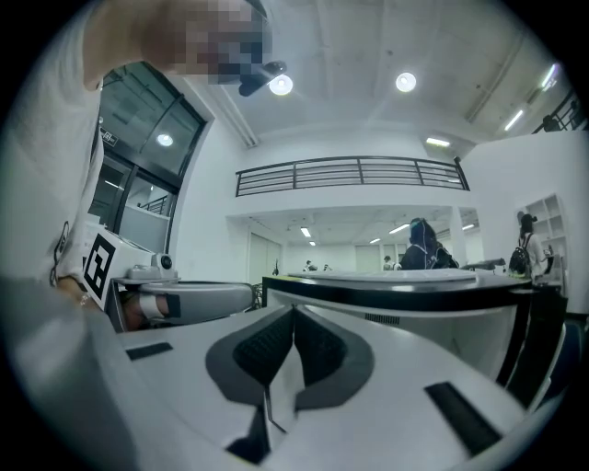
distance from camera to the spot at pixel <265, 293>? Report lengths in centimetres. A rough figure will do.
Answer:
Approximately 29cm.
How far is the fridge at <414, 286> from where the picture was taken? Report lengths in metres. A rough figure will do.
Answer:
About 0.14m from the camera.
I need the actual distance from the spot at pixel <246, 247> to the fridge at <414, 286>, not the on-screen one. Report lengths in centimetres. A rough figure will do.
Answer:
roughly 439cm
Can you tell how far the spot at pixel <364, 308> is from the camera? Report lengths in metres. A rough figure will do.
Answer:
0.15m from the camera.
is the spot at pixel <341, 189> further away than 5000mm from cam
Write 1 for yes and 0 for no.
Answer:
0
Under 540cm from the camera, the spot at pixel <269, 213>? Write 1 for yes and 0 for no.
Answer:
1
